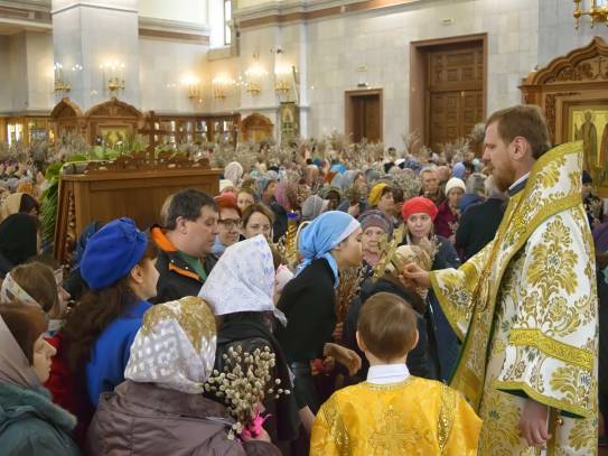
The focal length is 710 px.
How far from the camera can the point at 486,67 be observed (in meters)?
19.8

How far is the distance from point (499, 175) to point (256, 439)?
1.55 meters

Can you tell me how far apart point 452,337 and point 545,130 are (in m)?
2.48

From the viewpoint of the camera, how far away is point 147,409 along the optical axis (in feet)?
7.94

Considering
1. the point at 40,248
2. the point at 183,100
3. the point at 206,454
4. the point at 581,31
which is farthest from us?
the point at 183,100

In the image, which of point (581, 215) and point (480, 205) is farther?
point (480, 205)

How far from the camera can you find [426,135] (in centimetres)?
2228

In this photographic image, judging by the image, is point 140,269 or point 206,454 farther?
point 140,269

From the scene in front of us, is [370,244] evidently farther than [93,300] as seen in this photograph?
Yes

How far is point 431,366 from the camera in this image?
4.20 meters

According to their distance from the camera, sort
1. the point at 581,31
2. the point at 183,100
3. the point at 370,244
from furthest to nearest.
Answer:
the point at 183,100, the point at 581,31, the point at 370,244

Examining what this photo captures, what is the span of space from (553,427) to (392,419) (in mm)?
786

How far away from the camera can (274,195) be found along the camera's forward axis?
28.8 ft

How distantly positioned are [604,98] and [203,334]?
12.1 m

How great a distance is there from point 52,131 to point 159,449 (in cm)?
2445

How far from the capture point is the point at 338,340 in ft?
14.0

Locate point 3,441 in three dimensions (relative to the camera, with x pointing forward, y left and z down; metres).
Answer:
(2.32, 0.98, 0.70)

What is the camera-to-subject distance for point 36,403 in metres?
2.46

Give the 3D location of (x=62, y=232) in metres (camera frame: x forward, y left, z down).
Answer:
(6.13, 2.08, 0.04)

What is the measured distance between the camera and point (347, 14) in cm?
2303

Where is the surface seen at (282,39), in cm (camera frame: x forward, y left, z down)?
(2466, 74, -654)

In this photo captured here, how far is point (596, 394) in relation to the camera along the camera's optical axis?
2.81m

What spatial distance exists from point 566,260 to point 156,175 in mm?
4265
